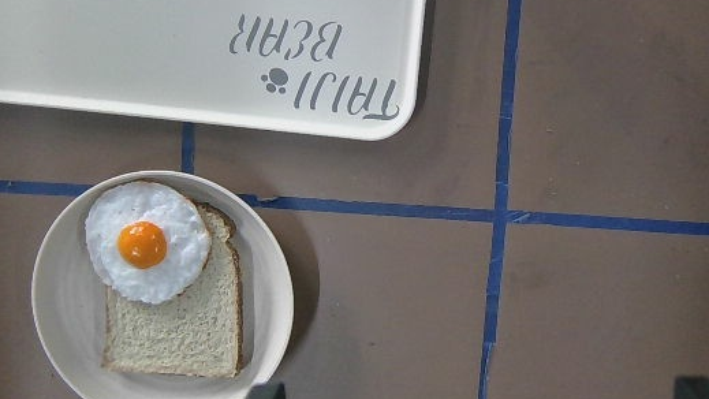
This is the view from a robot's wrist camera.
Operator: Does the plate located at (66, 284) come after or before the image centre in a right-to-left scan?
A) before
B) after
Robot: B) after
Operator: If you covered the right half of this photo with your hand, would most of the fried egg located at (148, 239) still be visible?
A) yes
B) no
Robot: A) yes
